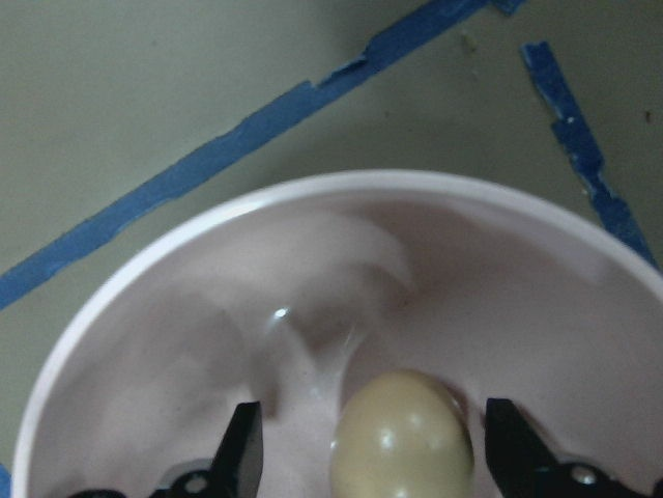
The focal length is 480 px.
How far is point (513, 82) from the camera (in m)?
0.149
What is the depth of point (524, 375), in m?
0.149
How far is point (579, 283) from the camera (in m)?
0.128
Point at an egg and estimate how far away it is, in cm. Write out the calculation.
Position in the image: (401, 445)
Edge pixels: (335, 434), (466, 434)
Size in the image = 466 - 335 = 131 px
Actual size ≈ 3.9 cm
Distance from the camera = focal length · actual size / size in the image = 480 · 3.9 / 131 = 14.3 cm
